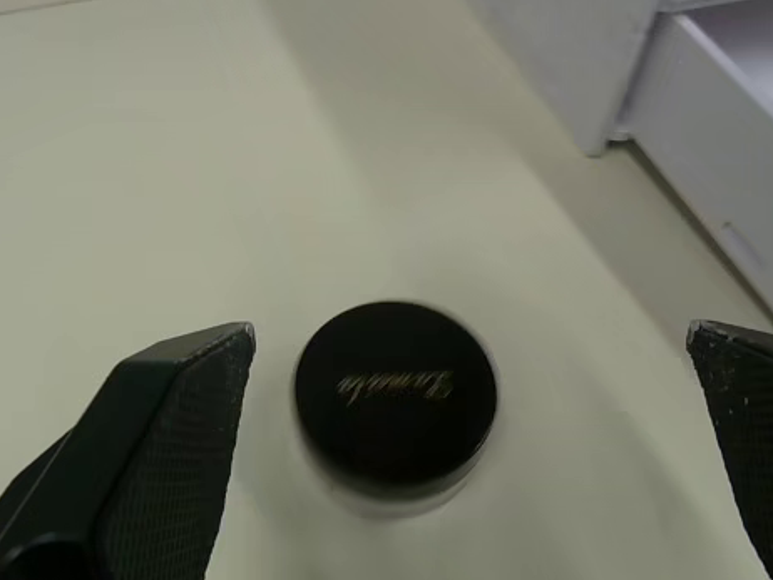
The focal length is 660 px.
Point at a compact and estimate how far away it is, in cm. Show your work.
Pixel: (397, 395)
Edges: (296, 401), (496, 401)
Apparent size = 496 - 296 = 200 px
Actual size ~ 4.9 cm
Distance = focal length * actual size / apparent size = 660 * 4.9 / 200 = 16.2 cm
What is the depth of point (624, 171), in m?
0.25
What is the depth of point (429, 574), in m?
0.16
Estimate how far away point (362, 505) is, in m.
0.17
